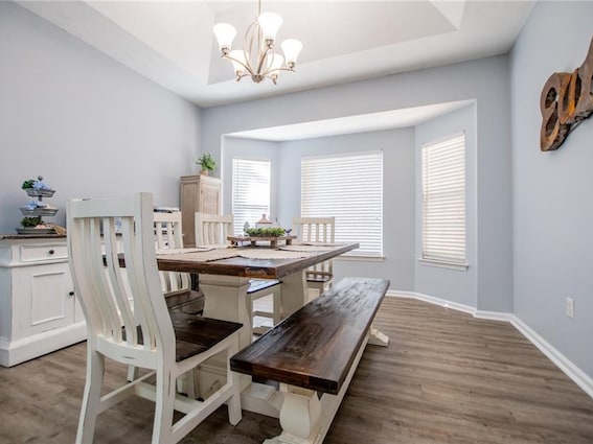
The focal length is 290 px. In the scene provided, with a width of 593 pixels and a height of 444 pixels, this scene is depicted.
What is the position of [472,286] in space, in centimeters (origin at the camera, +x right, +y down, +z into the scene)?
(202, 75, 348)

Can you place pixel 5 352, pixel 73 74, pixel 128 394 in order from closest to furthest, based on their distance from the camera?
1. pixel 128 394
2. pixel 5 352
3. pixel 73 74

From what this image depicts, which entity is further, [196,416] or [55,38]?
[55,38]

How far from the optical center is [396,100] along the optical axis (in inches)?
146

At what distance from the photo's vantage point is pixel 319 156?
4.86m

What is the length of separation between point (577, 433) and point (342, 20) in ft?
11.8

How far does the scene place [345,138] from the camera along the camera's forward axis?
4.72 meters

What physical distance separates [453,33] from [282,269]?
3.12 metres

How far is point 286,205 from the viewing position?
200 inches

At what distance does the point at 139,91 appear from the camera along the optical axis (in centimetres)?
363

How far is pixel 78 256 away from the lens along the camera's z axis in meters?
1.17

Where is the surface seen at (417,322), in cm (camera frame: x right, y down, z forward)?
(126, 105, 312)

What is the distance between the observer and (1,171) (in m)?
2.32

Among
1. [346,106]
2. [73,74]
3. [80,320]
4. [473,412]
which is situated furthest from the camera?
[346,106]

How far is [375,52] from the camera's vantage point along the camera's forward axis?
3.25m

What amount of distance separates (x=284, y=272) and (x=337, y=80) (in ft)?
11.3

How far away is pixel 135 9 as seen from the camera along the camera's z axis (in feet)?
9.10

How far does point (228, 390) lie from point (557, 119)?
2795 mm

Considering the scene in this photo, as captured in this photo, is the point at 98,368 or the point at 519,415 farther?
the point at 519,415

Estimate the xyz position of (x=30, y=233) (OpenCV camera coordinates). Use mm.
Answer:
(-2100, 91, 2237)

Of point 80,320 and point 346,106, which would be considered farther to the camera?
point 346,106

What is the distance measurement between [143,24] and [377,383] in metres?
3.80

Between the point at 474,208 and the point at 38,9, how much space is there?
4.77 metres
